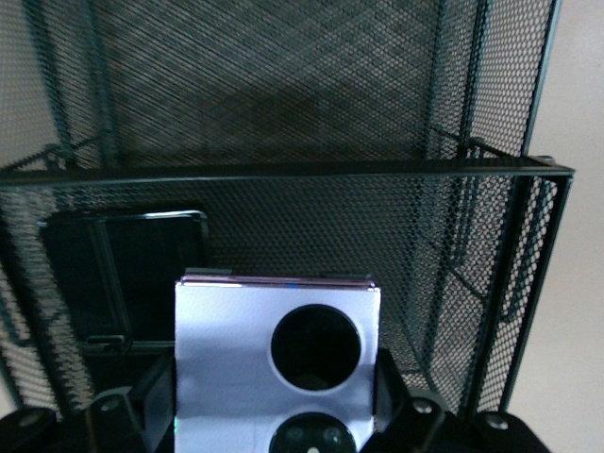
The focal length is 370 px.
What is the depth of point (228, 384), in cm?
13.6
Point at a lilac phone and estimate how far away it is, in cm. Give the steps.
Pixel: (276, 364)
Edge pixels: (177, 362), (374, 366)
Span in the image = √((374 - 177)² + (366 - 362)²) = 197 px
Real span ≈ 7.4 cm
Depth = focal length × real span / span in the image = 370 × 7.4 / 197 = 13.9 cm
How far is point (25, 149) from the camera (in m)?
0.272
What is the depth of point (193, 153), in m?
0.285
